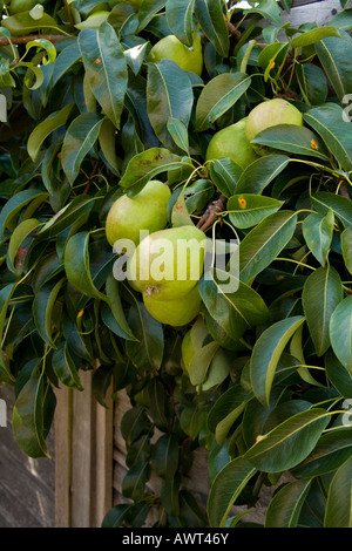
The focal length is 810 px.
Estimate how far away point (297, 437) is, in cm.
68.1
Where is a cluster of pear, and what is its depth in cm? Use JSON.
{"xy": [158, 253], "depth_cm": 70.3}
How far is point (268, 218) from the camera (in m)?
0.718
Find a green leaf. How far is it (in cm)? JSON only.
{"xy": [105, 68], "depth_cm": 81.3}
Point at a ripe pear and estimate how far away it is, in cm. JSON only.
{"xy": [168, 263], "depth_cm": 69.9}
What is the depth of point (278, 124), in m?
0.762
